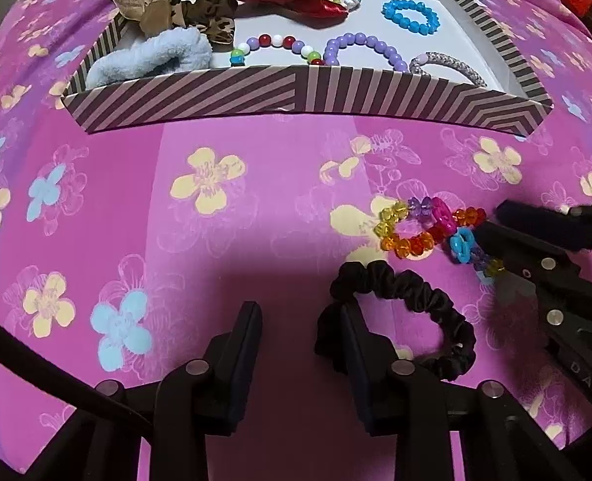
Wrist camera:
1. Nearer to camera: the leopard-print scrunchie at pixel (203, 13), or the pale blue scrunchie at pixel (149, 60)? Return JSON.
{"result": "pale blue scrunchie"}
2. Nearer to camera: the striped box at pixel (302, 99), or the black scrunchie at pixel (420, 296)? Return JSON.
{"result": "black scrunchie"}
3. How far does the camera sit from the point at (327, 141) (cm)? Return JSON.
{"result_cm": 16.3}
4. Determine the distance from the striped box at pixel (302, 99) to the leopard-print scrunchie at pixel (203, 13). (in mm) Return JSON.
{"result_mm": 129}
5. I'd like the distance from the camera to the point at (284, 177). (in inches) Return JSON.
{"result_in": 6.1}
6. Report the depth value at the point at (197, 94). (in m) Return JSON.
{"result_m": 0.147}
